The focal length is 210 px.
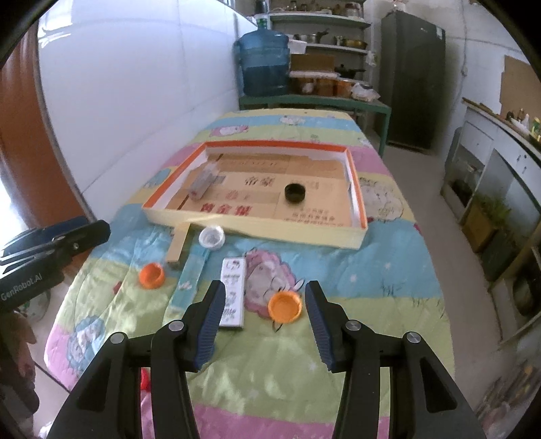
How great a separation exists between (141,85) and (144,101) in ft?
0.13

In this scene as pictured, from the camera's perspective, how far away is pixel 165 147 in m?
0.45

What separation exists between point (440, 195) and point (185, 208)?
1.67 metres

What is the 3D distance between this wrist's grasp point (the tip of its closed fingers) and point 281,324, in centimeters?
7.0

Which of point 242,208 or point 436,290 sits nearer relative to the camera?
point 436,290

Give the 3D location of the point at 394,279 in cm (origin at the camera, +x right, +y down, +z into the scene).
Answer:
(14.2, 5.4, 19.8)

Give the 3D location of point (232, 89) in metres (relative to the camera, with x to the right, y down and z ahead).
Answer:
(-0.167, -0.688, 0.833)

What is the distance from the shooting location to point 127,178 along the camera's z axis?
13.44 inches

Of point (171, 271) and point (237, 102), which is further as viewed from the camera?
point (237, 102)

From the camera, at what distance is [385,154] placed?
1.58 meters

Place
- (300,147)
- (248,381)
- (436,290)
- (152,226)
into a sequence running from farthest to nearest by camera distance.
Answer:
1. (300,147)
2. (152,226)
3. (436,290)
4. (248,381)

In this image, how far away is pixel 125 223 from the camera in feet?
0.96

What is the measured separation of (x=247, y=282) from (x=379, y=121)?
7.811 ft

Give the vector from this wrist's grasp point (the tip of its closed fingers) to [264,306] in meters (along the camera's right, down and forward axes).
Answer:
(-0.003, 0.036, 0.063)

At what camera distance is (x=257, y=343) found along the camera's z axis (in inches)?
6.56

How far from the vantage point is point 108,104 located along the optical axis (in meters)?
0.24

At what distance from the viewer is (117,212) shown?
1.048 feet

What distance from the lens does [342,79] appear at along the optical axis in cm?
84.9

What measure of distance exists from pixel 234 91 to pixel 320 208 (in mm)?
916

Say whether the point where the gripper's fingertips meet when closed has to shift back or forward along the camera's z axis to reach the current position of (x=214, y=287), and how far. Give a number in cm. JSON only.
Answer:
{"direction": "back", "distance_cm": 2.0}

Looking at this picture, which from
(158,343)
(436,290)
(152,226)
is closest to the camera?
(158,343)

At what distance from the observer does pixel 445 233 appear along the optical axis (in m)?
0.89

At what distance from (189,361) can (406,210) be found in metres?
0.34

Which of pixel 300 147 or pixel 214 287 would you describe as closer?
pixel 214 287

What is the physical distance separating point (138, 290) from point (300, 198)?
24.3cm

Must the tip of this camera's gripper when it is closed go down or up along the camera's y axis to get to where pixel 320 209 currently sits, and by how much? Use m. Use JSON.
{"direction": "up", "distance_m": 0.066}

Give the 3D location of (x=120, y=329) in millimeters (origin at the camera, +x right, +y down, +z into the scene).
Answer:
(-160, 108, 168)
